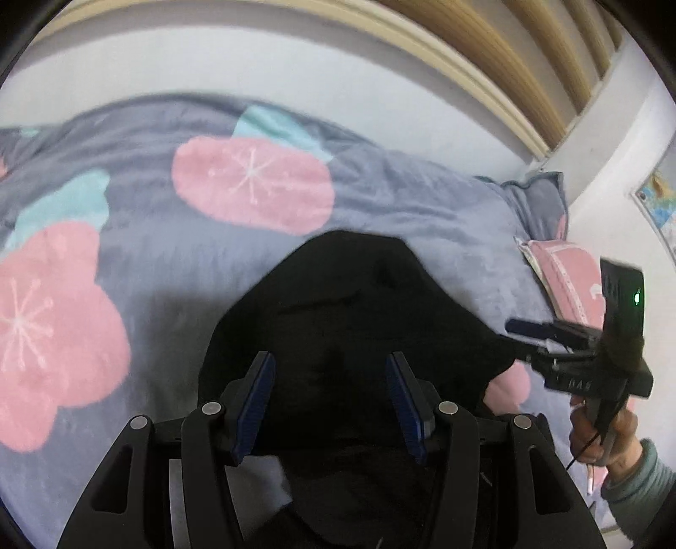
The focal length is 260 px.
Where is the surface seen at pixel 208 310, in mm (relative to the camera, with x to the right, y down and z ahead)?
(-93, 16, 179)

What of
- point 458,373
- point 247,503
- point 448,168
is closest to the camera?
point 247,503

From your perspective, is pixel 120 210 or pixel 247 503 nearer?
pixel 247 503

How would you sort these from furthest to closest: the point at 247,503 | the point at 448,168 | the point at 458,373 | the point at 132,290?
the point at 448,168 → the point at 458,373 → the point at 132,290 → the point at 247,503

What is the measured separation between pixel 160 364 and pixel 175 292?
57 millimetres

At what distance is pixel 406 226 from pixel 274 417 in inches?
10.95

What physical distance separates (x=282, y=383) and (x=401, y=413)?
10.2 centimetres

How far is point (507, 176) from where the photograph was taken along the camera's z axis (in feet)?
2.041

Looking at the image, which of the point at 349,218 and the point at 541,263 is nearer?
the point at 349,218

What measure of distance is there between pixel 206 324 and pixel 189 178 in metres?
0.159

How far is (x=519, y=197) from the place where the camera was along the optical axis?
0.583 metres

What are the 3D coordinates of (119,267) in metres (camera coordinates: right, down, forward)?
(-0.171, -0.018, 0.157)

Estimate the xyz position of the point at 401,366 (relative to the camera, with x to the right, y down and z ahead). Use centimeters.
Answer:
(2.7, 3.1, 9.8)

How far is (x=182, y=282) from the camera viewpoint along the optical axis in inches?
7.05

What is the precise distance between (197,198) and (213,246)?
61 mm

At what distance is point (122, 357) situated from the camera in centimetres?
13.2

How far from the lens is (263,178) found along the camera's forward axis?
0.268m

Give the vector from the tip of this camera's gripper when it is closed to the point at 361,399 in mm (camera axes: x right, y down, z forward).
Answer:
(19, 42, 40)

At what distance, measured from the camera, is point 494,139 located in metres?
0.503

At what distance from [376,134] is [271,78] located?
0.238 metres

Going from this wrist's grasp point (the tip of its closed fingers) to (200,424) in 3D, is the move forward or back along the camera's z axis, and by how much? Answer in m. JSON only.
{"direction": "back", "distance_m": 0.067}

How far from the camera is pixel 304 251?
0.232 meters

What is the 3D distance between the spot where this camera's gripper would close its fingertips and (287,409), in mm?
61

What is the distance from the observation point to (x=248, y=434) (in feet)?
0.240

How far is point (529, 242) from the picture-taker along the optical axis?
1.674 feet

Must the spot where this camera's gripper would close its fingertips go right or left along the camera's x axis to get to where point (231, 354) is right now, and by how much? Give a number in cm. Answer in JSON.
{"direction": "left", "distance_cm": 6.9}
